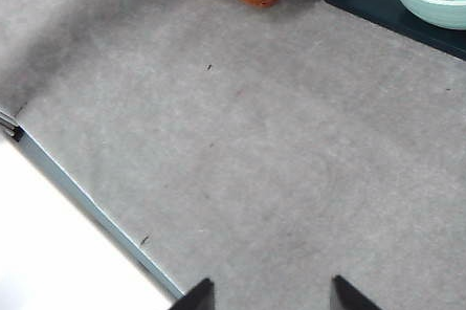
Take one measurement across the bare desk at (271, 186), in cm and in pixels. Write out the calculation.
Real span: about 25.4 cm
Endpoints: (172, 289), (412, 42)
Apparent span = sqrt((412 - 172)^2 + (289 - 42)^2) = 344 px
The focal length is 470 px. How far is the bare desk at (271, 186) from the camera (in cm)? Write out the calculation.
Depth = focal length * real span / apparent span = 470 * 25.4 / 344 = 34.7 cm
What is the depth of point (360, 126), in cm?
33.9
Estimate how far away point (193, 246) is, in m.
0.351
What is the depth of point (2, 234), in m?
0.421
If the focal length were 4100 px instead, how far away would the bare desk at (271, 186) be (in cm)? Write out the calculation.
Depth = focal length * real span / apparent span = 4100 * 25.4 / 344 = 302.7 cm
